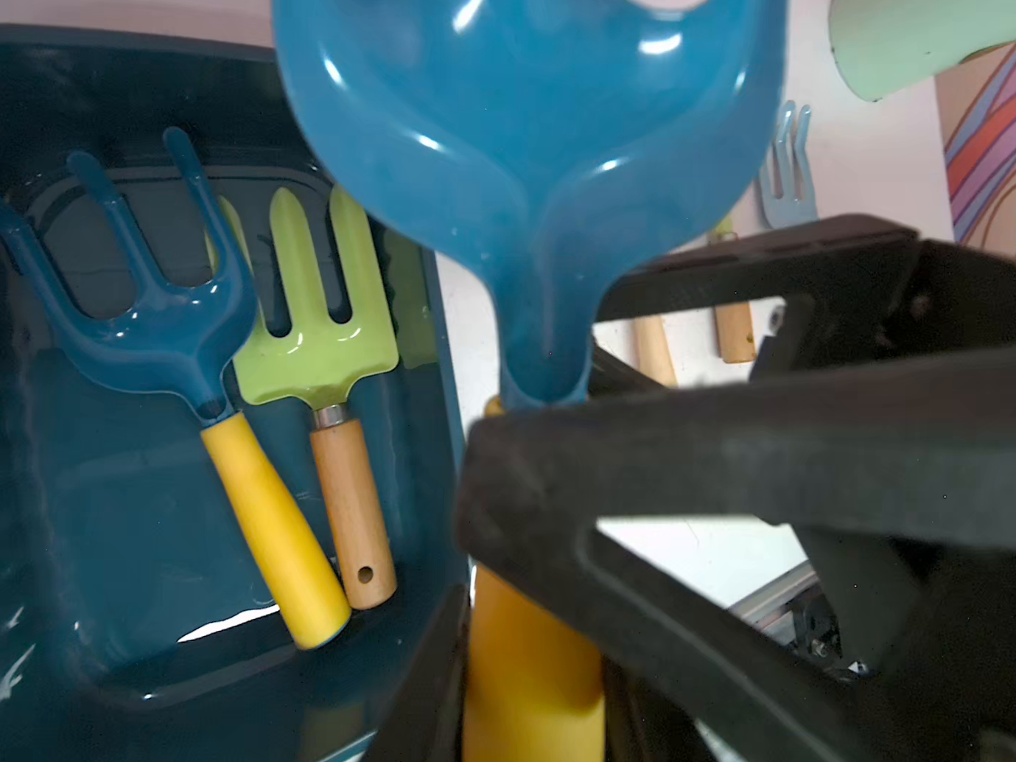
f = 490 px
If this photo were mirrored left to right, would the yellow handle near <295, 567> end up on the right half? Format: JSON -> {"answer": "yes"}
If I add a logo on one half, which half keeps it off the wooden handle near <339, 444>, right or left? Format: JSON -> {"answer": "right"}
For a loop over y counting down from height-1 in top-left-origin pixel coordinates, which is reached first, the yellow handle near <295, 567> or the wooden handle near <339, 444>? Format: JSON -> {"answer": "the yellow handle"}
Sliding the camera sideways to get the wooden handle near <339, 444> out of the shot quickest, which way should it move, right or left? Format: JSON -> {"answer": "right"}
